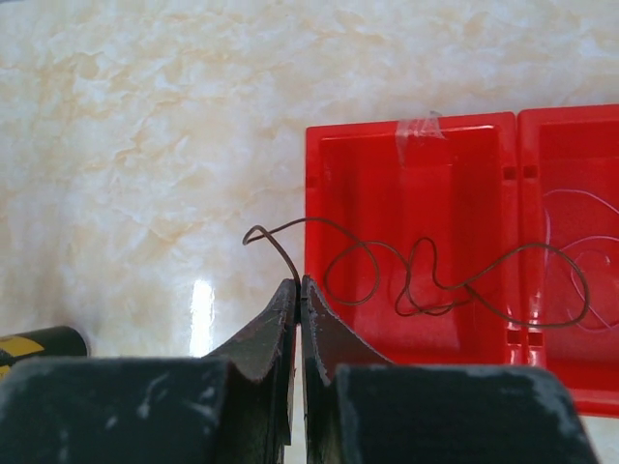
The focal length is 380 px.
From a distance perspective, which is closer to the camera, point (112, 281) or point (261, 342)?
point (261, 342)

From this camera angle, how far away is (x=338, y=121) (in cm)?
31.0

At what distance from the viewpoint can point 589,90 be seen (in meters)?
0.268

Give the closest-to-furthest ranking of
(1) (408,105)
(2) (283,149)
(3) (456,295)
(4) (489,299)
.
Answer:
1. (4) (489,299)
2. (3) (456,295)
3. (1) (408,105)
4. (2) (283,149)

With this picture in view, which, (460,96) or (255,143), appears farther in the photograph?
(255,143)

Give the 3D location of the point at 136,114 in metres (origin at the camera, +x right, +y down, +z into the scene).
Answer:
(-0.163, -0.114, 0.355)

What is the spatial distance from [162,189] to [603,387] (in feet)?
1.166

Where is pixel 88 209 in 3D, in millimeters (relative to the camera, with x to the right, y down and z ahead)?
(-213, -25, 362)

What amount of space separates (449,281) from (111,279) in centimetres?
29.7

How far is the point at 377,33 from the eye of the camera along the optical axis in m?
0.306

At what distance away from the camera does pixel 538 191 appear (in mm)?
200

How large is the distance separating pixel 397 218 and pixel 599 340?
0.159 m

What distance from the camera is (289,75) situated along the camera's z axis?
321 mm

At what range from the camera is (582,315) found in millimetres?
255

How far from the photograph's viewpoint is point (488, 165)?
0.221 m

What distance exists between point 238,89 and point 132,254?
0.586 ft

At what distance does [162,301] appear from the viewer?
338mm

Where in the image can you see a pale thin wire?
(597, 237)
